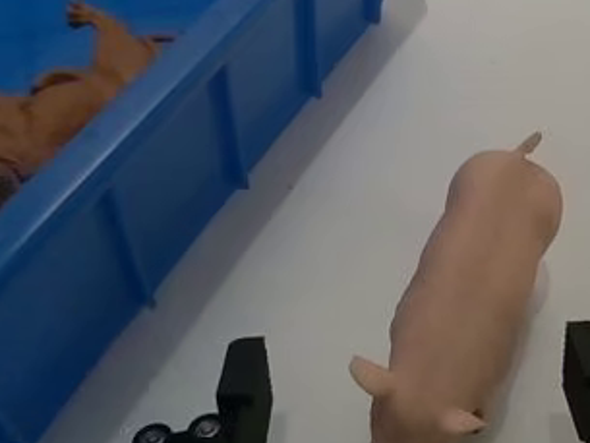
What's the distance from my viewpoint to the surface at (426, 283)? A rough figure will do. In camera coordinates, the surface at (426, 283) has a depth of 0.17 metres.
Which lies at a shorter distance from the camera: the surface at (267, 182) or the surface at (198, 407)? Between the surface at (267, 182) and the surface at (198, 407), the one closer to the camera is the surface at (198, 407).
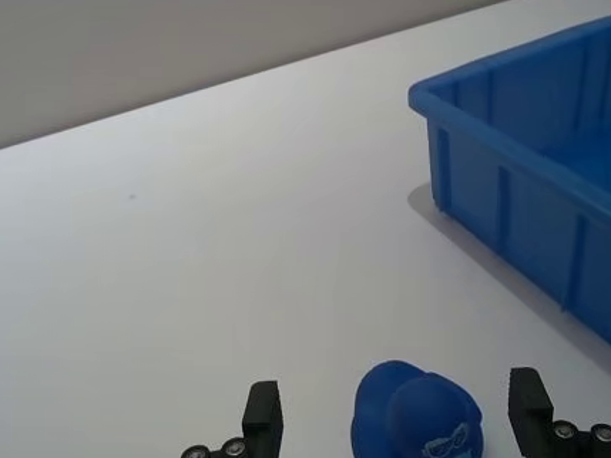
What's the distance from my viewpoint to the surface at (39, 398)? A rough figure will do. In camera coordinates, the surface at (39, 398) has a depth of 0.25 metres.
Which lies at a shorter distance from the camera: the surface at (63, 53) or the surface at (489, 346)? Between the surface at (63, 53) and the surface at (489, 346), the one closer to the camera is the surface at (489, 346).
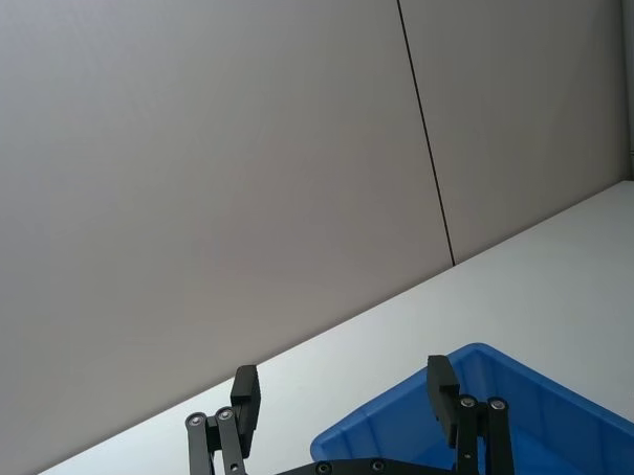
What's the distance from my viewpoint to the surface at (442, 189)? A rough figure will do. In camera coordinates, the surface at (442, 189) has a depth of 0.62 metres.
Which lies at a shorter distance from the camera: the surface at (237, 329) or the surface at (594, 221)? Between the surface at (237, 329) and the surface at (594, 221), the one closer to the camera is the surface at (237, 329).
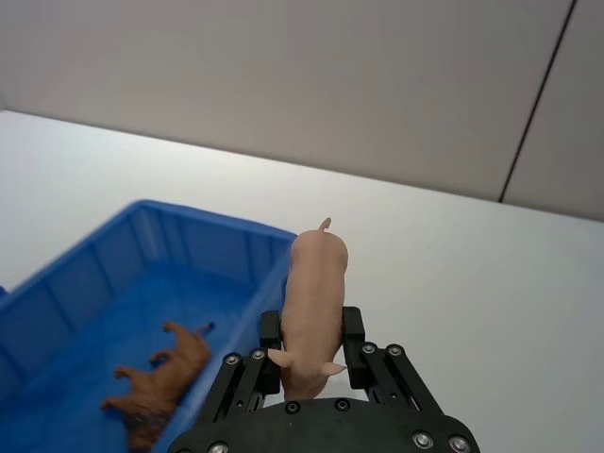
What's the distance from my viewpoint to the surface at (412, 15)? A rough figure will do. In camera coordinates, the surface at (412, 15) has a depth of 0.40 metres.
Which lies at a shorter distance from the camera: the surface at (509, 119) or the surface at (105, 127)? Between the surface at (509, 119) and the surface at (105, 127), the one closer to the camera is the surface at (509, 119).
